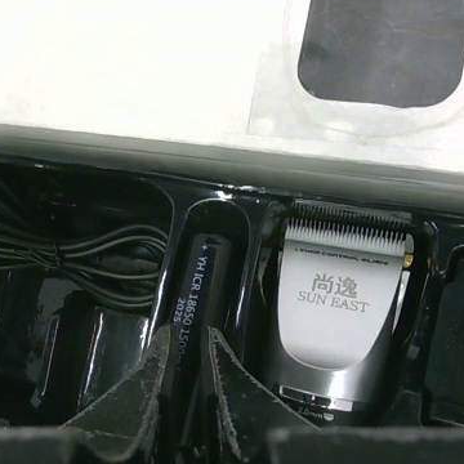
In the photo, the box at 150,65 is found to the left of the gripper.
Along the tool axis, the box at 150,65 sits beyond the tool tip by 8 cm.
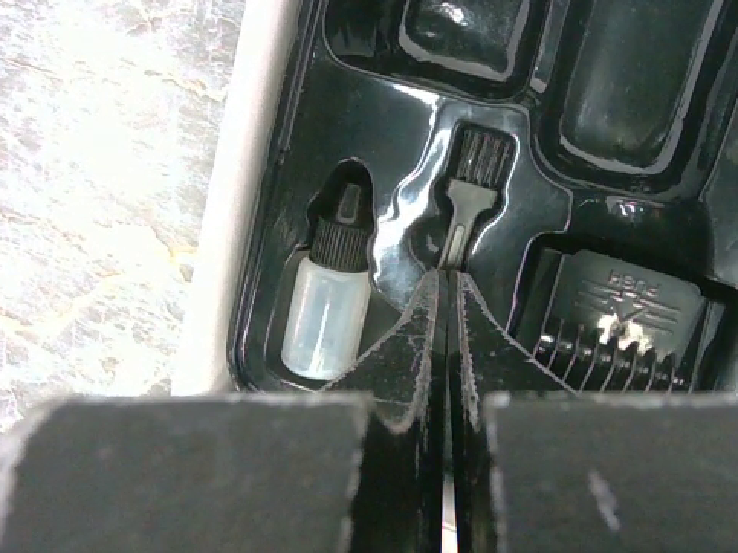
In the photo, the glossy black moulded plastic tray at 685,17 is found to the right of the gripper.
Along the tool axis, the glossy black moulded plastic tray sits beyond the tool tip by 6 cm.
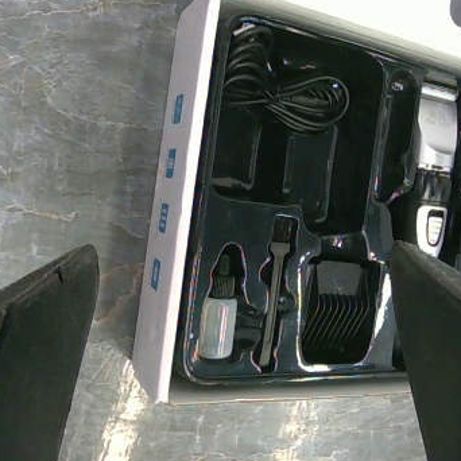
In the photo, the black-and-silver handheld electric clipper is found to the right of the gripper.
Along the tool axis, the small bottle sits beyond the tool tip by 5 cm.
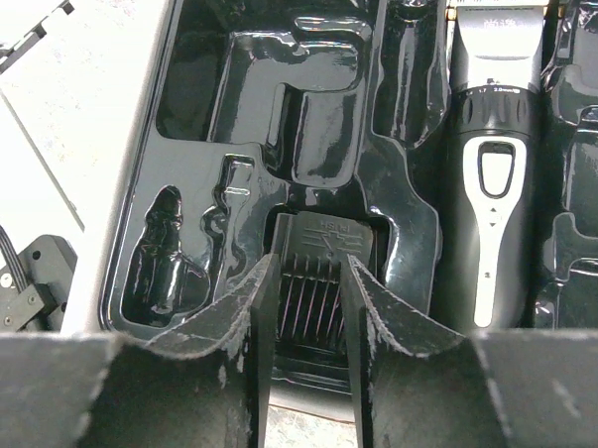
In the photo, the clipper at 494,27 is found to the right of the gripper.
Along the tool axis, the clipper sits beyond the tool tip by 9 cm.
